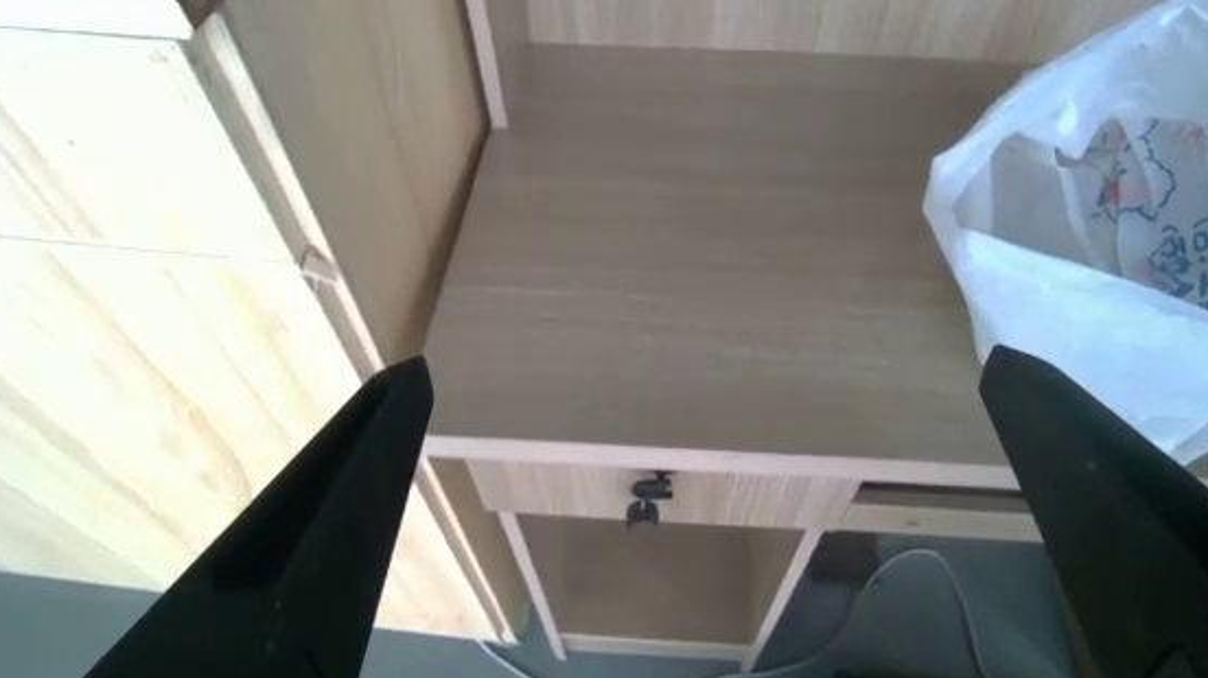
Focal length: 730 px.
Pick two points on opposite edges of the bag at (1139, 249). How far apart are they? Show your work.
Actual size: about 28.6 cm
Edges: (1077, 47), (1203, 455)
Size in pixels = sqrt((1203 - 1077)^2 + (455 - 47)^2) = 427 px
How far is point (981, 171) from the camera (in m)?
0.559
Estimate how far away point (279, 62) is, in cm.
35.8
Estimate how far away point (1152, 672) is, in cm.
8.7
